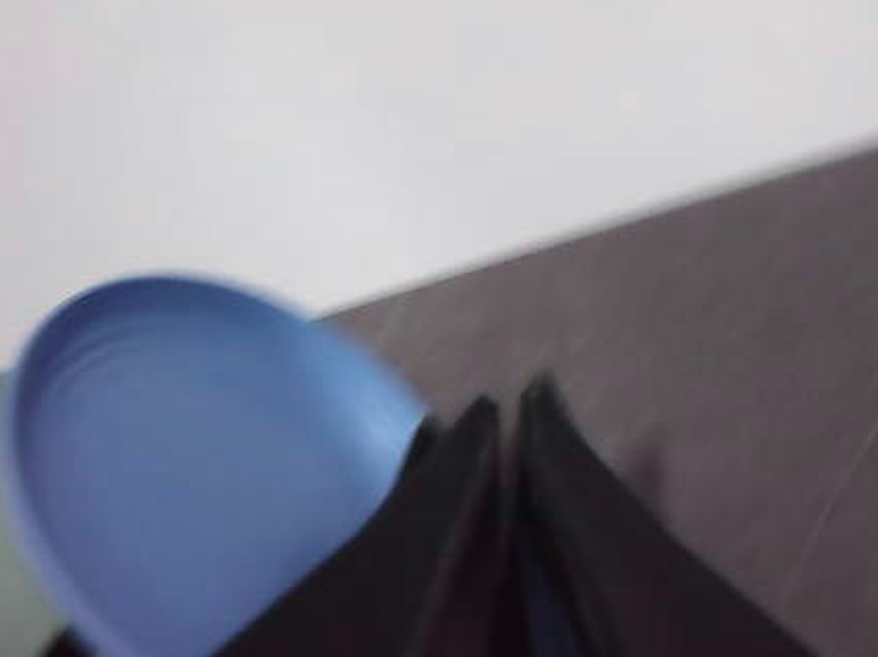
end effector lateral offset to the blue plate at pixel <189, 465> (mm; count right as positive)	-118
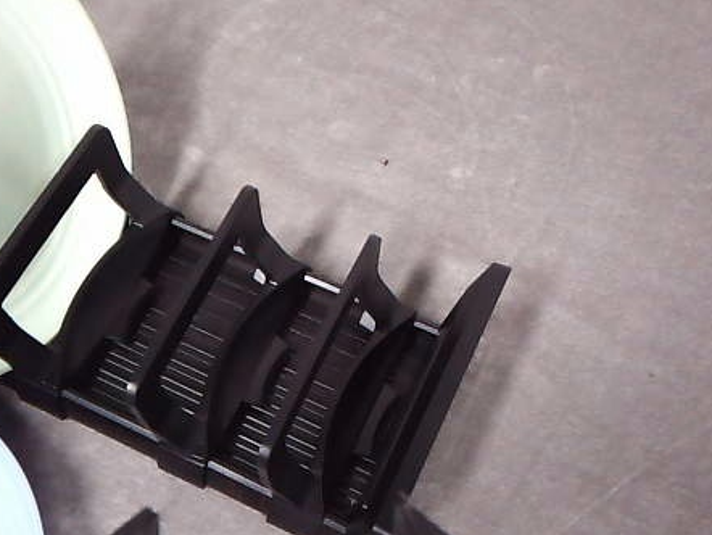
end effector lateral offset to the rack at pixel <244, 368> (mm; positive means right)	-13
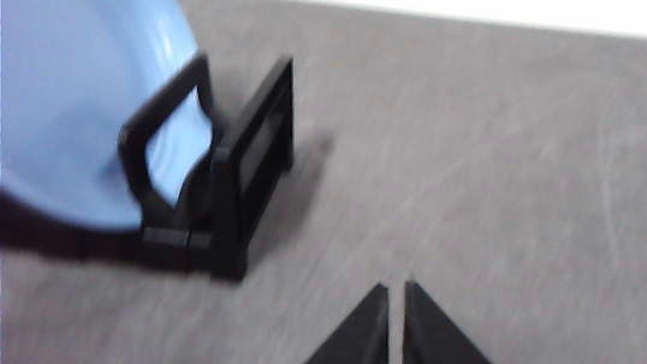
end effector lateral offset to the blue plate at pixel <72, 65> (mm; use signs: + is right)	-178
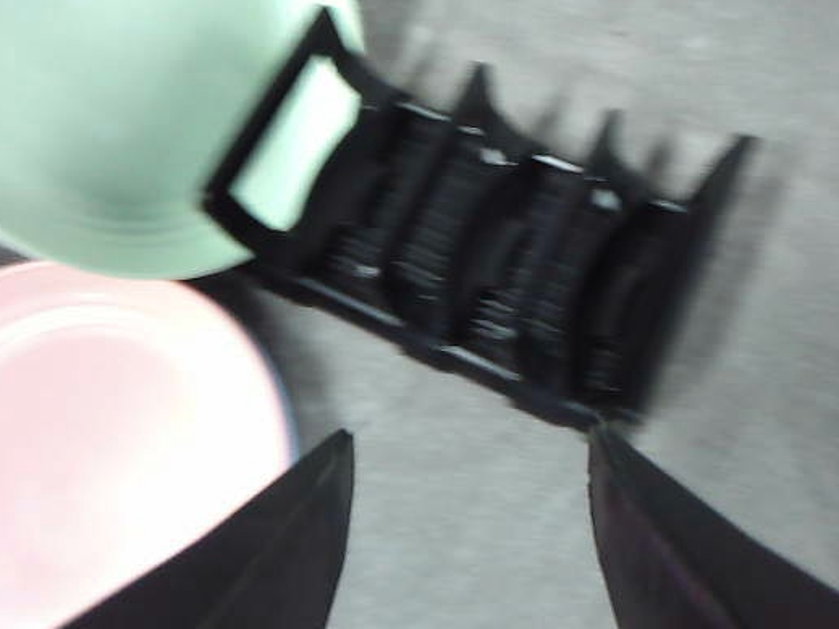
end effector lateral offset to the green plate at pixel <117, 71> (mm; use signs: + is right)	-142
